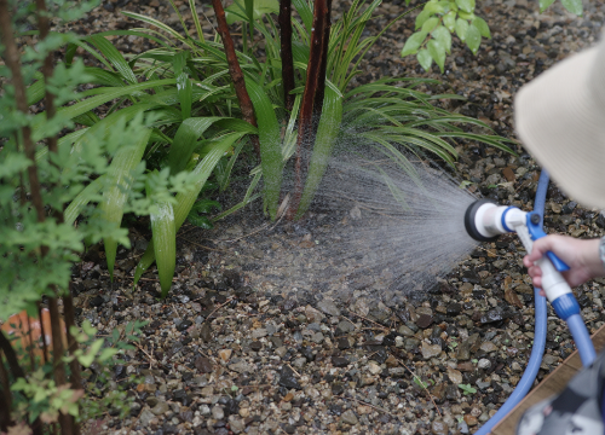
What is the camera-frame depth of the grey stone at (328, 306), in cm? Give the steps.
Edge pixels: (318, 302), (339, 315)
Actual size across the line of sight ~ 4.1 cm
Size in pixels = sqrt((339 - 318)**2 + (315 - 302)**2) = 25 px
Focal length ~ 1920 px
Distance = focal length * actual size / size in pixels = 1920 * 4.1 / 25 = 314.9 cm
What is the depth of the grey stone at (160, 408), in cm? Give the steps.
Edge pixels: (154, 414), (166, 402)
Actual size across the line of sight ~ 2.5 cm
Size in pixels = sqrt((166 - 154)**2 + (414 - 402)**2) = 17 px
Distance = focal length * actual size / size in pixels = 1920 * 2.5 / 17 = 282.4 cm
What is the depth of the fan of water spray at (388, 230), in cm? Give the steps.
Edge pixels: (305, 251), (472, 251)
Actual size across the line of sight ~ 28.5 cm
Size in pixels = 472 - 305 = 167 px
Distance = focal length * actual size / size in pixels = 1920 * 28.5 / 167 = 327.7 cm
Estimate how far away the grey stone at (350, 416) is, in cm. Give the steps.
Edge pixels: (340, 418), (357, 418)
Actual size across the line of sight ~ 2.6 cm
Size in pixels = 357 - 340 = 17 px
Distance = focal length * actual size / size in pixels = 1920 * 2.6 / 17 = 293.6 cm
